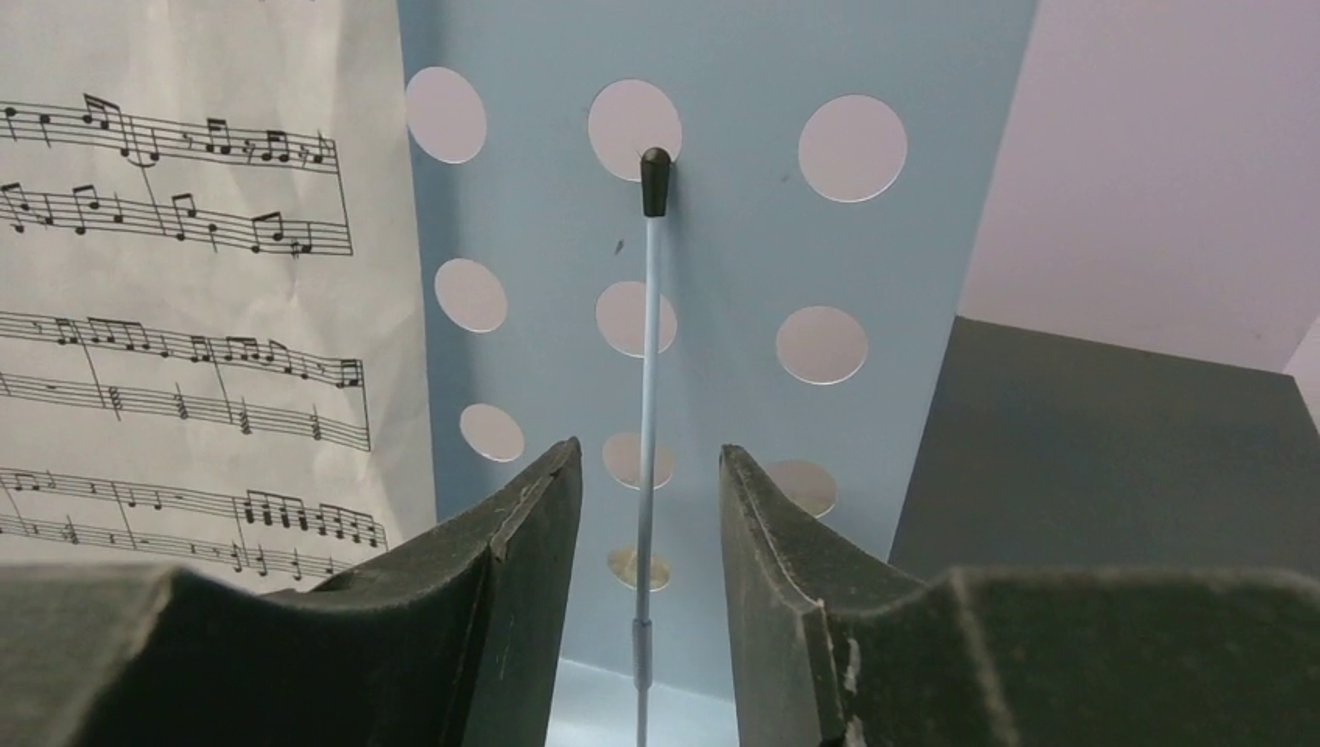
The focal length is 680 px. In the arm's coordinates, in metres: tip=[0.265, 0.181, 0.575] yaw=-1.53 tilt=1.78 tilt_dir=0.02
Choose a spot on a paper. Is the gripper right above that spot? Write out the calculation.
Paper: pixel (217, 424)
Where the gripper would land: (681, 654)
Error right in the image ~ -0.131 m
Error up in the image ~ 0.038 m
Image right, in the arm's axes = (cos(yaw), sin(yaw)) = (cos(-1.53), sin(-1.53)) = (0.041, -0.999)
Image up, in the arm's axes = (-sin(yaw), cos(yaw)) = (0.999, 0.041)
Move = error right * image right + error up * image up = -0.131 * (0.041, -0.999) + 0.038 * (0.999, 0.041) = (0.033, 0.132) m
Target = tip + move = (0.265, 0.181) + (0.033, 0.132) = (0.298, 0.313) m
Length of the move = sqrt(0.033**2 + 0.132**2) = 0.136 m
Lined up (within 0.02 m)? 0.136 >= 0.02, so no
